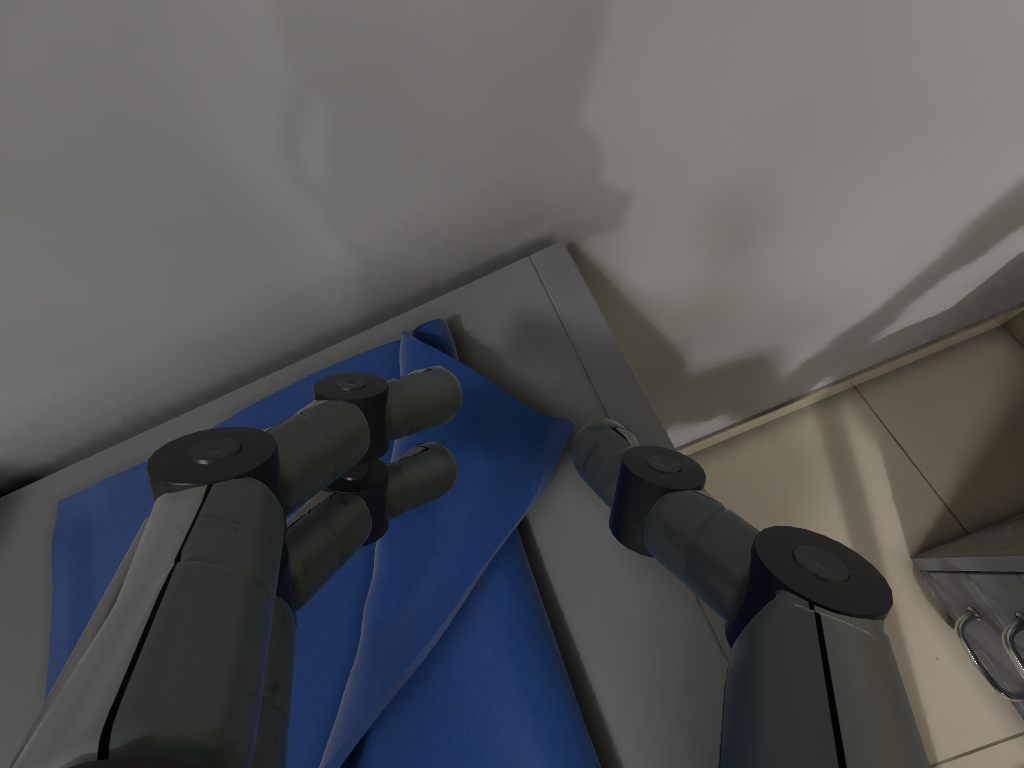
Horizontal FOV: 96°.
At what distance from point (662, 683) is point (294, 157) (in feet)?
0.704

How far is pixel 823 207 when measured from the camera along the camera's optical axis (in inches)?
11.97

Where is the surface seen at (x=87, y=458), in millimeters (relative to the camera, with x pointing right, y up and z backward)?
(-224, -39, -243)

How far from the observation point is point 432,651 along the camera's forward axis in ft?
0.533

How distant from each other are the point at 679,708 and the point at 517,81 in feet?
0.711

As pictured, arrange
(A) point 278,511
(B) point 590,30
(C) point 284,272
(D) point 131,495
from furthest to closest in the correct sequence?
(D) point 131,495, (C) point 284,272, (B) point 590,30, (A) point 278,511

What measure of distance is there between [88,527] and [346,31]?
0.810 feet

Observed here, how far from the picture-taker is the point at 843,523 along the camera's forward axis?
83.8 cm

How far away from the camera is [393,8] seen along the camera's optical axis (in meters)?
0.130

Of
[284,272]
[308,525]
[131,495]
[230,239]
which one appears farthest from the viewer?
[131,495]

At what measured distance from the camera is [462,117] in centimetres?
16.5

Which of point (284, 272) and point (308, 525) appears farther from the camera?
point (284, 272)

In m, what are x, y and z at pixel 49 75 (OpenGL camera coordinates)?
(-0.118, 0.078, -0.117)

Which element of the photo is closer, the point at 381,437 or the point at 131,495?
the point at 381,437

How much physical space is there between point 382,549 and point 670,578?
10.4cm

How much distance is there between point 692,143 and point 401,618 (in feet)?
0.771

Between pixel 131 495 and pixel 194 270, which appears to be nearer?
pixel 194 270

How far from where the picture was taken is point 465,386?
18.3cm

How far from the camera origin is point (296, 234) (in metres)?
0.182

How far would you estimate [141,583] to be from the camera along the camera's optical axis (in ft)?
0.170

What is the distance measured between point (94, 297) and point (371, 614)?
159 millimetres

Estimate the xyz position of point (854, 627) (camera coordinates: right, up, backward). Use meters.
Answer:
(0.047, -0.034, -0.064)

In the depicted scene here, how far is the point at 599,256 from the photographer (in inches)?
10.42
